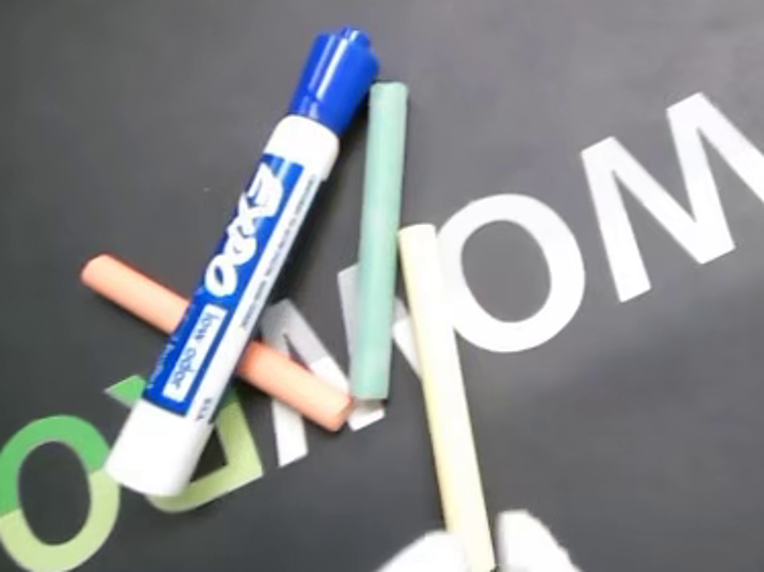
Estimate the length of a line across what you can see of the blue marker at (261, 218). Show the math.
Physical span ≈ 11.9 cm
Endpoints: (135, 491), (349, 30)
Span in the image = √((349 - 135)² + (491 - 30)²) = 508 px
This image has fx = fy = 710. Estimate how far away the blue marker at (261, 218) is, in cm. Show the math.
Depth = focal length × physical span / span in the image = 710 × 11.9 / 508 = 16.6 cm
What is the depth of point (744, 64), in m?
0.178
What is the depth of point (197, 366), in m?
0.161
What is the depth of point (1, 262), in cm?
20.3
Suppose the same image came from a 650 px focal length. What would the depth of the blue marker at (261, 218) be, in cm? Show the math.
Depth = focal length × physical span / span in the image = 650 × 11.9 / 508 = 15.2 cm
